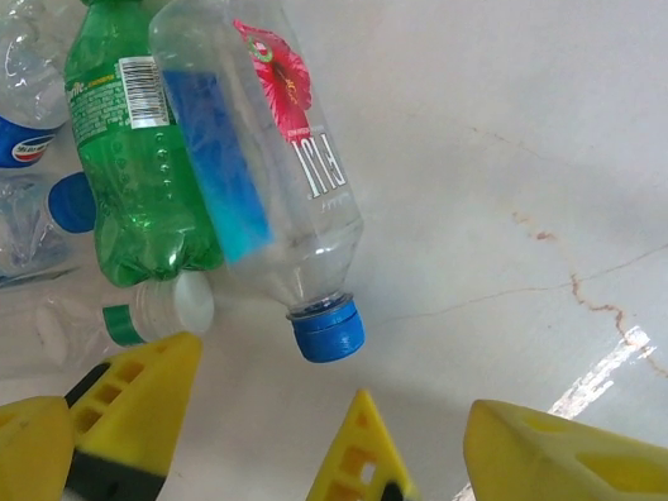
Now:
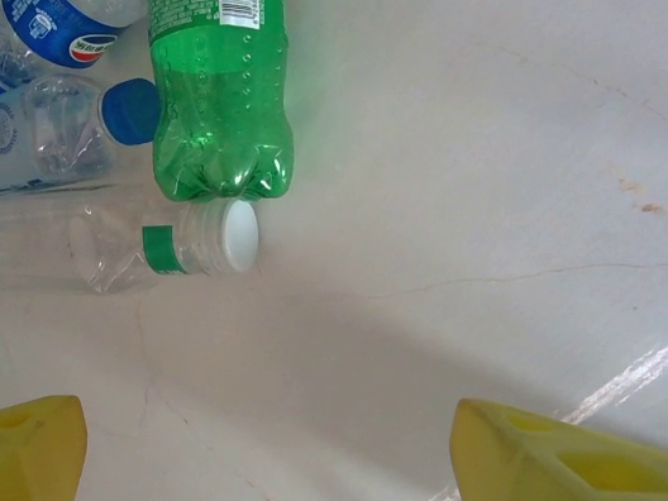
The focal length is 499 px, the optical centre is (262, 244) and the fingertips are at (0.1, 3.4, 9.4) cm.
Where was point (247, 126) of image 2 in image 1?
[172, 214]
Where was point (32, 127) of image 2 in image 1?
out of view
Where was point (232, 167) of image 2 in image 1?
[163, 253]
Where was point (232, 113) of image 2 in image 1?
[156, 204]
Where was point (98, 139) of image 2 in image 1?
[51, 231]
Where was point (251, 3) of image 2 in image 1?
[158, 103]
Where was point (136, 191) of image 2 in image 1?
[95, 274]
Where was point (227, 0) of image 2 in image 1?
[135, 106]
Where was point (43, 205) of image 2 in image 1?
[10, 299]
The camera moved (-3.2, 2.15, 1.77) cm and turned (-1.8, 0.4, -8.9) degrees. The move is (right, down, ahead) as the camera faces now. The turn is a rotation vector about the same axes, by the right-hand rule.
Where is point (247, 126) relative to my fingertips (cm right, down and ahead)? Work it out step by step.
Match in image 1: (172, 214)
Lens distortion: small
Without the rotation = (172, 214) rotated by (1.8, -0.4, 8.9) degrees = (175, 184)
Parallax in x = 175 - 247 = -72 px
Pixels from centre = 175 - 262 = -87 px
Depth = (focal length * move right - pixels from centre * move ahead) / parallax = (499 * (-3.2) - (-87) * 1.77) / (-72) = (-1596.8 - (-153.99)) / (-72) = -1442.81 / (-72) = 20.0 cm
Right of the camera = (x - centre x) * depth / focal length = (247 - 262) * 20.0 / 499 = -0.6 cm
Down from the camera = (y - centre y) * depth / focal length = (126 - 244) * 20.0 / 499 = -4.7 cm
From the fingertips = (right, down, depth) - fingertips = (-0.6, -4.7, 20.0) - (0.1, 3.4, 9.4) = (-0.7, -8.1, 10.6) cm
Would the fingertips close on that exact spot? no
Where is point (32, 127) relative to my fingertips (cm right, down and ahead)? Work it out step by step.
Match in image 1: out of view, so can't triangulate
Depth: about 26.6 cm
Right of the camera: about -12.4 cm
Down from the camera: about -6.3 cm
From the fingertips = (right, down, depth) - fingertips = (-12.4, -6.3, 26.6) - (0.1, 3.4, 9.4) = (-12.5, -9.7, 17.2) cm
Would the fingertips close on that exact spot? no
